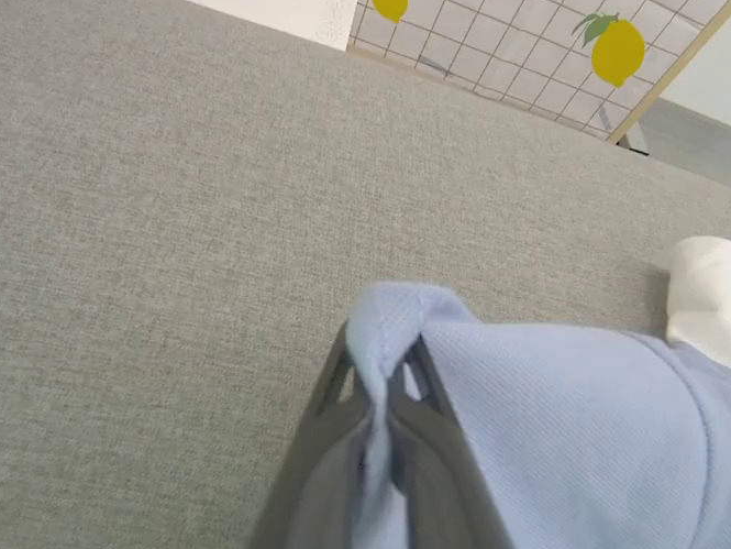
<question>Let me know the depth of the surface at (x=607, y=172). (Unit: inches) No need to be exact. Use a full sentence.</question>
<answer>The surface at (x=607, y=172) sits 12 inches from the camera.</answer>
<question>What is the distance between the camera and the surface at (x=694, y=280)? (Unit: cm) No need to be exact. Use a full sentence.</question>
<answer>The surface at (x=694, y=280) appears at a camera distance of 23 centimetres.</answer>
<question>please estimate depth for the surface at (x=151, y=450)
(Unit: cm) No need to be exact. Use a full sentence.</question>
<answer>Looking through the camera, the surface at (x=151, y=450) is about 15 centimetres away.</answer>
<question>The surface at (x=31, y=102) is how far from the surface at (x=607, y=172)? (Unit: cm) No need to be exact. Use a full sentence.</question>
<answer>The real-world distance between the surface at (x=607, y=172) and the surface at (x=31, y=102) is approximately 29 centimetres.</answer>
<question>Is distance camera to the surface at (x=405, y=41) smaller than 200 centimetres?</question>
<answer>yes</answer>
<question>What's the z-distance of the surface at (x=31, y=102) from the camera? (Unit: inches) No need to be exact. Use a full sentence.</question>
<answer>In this image, the depth of the surface at (x=31, y=102) is roughly 8 inches.</answer>
